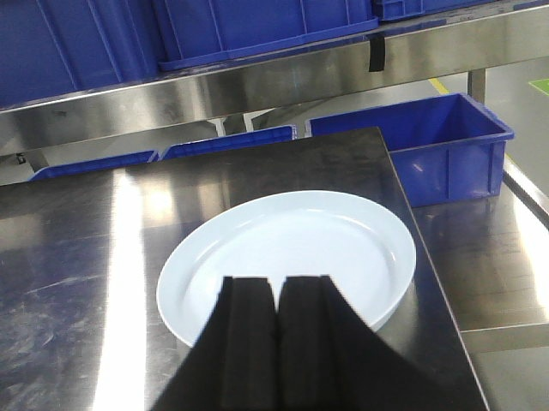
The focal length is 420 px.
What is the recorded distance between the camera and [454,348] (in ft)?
0.802

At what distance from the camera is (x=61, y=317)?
0.334m

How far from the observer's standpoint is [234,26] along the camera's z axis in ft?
2.044

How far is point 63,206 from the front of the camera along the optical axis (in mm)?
524

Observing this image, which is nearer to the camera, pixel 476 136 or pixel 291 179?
pixel 291 179

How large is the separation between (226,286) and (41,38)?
58.7 cm

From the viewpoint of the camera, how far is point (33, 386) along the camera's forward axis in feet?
0.904

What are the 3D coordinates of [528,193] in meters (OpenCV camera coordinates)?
(0.617, 0.010, 1.023)

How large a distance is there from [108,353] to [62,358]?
0.111ft

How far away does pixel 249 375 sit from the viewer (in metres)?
0.077

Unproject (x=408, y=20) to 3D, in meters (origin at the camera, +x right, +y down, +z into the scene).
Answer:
(0.196, -0.247, 0.614)

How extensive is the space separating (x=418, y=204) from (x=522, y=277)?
36.3 centimetres

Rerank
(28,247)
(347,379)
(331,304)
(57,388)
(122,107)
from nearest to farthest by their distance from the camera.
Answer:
(347,379)
(331,304)
(57,388)
(28,247)
(122,107)

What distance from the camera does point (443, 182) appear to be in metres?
1.125

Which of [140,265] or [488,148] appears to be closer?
[140,265]

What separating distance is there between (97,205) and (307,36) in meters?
0.372

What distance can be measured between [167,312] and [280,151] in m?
0.301

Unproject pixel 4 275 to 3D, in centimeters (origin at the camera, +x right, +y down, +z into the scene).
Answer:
(-25.6, 8.2, 40.5)

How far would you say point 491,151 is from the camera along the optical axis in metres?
1.052

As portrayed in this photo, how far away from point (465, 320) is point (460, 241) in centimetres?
26.9

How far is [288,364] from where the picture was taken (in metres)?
0.082

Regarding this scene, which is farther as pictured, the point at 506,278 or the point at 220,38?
the point at 506,278

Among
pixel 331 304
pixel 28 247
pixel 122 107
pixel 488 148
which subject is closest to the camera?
pixel 331 304
